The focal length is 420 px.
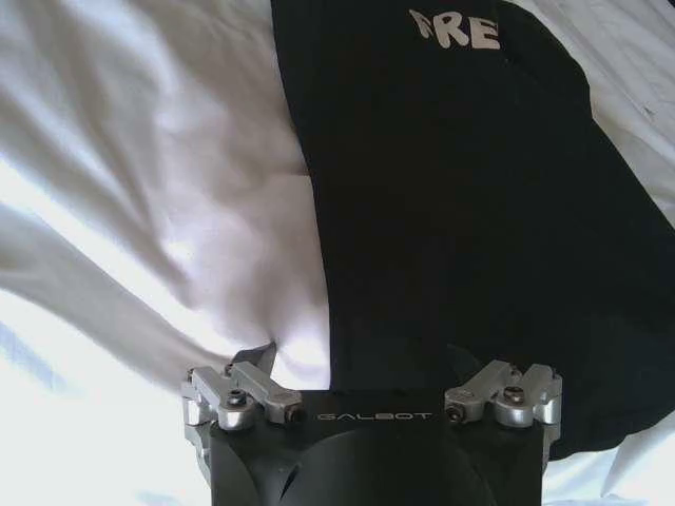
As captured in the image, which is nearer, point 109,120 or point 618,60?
point 109,120

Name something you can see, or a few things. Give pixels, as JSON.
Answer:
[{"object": "shirt", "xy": [464, 211]}]

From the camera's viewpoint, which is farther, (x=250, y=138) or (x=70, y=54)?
(x=250, y=138)

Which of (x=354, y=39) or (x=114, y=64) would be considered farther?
(x=354, y=39)

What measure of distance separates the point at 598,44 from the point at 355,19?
0.593 meters

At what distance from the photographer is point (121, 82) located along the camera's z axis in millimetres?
210

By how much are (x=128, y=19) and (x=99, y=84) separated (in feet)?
0.159

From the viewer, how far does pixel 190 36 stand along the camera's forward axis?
243 millimetres

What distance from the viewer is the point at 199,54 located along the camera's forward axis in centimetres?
24.1

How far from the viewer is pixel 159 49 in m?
0.227

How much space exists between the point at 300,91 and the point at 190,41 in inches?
2.94

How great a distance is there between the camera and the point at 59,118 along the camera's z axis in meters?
0.186

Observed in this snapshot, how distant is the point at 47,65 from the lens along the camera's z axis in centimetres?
18.8

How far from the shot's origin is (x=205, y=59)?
242 mm

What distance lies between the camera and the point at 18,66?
18.2 cm

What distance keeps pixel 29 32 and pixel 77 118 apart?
4.6 centimetres

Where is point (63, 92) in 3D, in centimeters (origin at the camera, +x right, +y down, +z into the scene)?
(-12.7, -7.6, 18.9)

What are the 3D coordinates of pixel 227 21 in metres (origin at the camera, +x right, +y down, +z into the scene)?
(-0.073, -0.155, 0.269)
